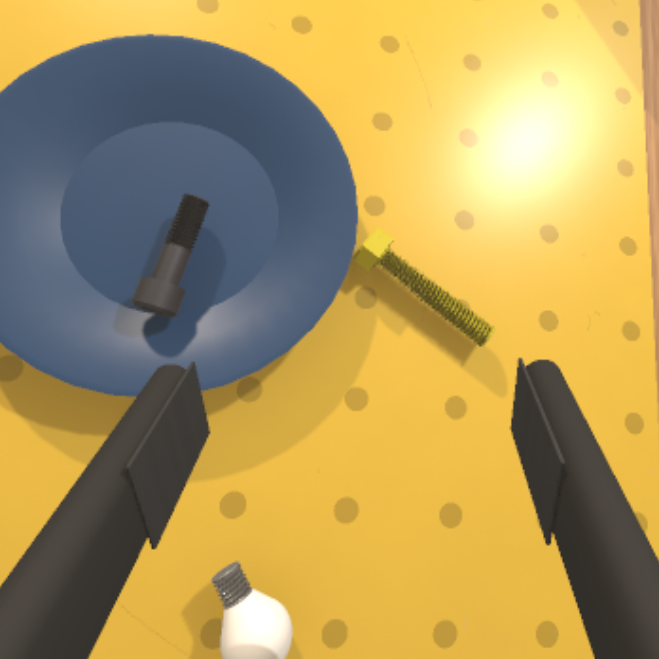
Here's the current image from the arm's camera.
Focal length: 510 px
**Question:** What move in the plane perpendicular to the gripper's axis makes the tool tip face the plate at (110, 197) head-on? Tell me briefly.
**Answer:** It needs 11.8 cm to the left and 2.1 cm up.

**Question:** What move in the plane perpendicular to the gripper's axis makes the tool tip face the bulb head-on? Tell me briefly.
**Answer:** It needs 4.4 cm to the left and 10.9 cm down.

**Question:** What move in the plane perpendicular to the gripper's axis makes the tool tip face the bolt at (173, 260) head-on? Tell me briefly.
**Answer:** It needs 8.3 cm to the left and 0.2 cm up.

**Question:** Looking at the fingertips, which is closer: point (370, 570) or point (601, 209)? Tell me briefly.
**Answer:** closer: point (370, 570)

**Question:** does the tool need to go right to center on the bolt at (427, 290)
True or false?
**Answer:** True.

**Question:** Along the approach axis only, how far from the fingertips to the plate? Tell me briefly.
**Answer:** About 11.8 cm along the axis.

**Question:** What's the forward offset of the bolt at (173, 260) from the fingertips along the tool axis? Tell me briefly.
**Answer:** About 9.0 cm, forward only.

